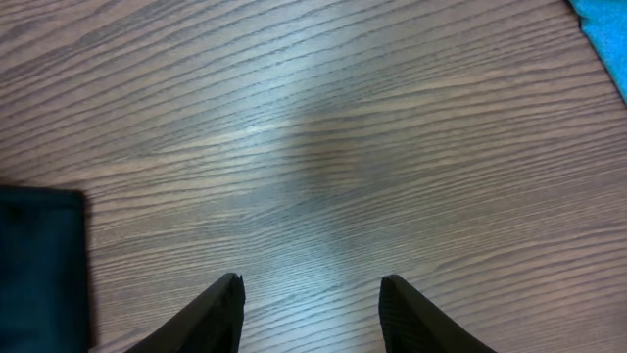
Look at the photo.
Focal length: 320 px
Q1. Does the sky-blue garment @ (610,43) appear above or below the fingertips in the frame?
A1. above

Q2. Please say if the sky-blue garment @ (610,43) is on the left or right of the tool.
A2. right

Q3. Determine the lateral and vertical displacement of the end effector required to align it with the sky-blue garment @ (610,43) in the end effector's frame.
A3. right: 23.6 cm, up: 6.2 cm

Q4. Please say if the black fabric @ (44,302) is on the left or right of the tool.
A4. left

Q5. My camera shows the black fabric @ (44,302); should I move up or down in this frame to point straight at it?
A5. down

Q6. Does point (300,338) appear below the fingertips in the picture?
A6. yes

